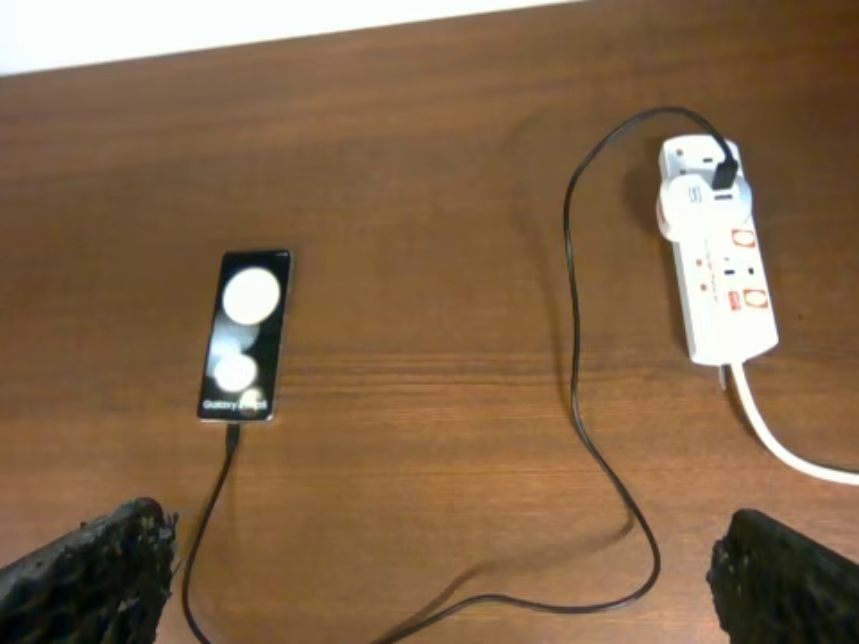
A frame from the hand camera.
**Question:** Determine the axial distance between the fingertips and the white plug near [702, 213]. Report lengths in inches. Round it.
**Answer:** Roughly 15 in.

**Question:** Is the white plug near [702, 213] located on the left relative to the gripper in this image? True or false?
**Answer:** false

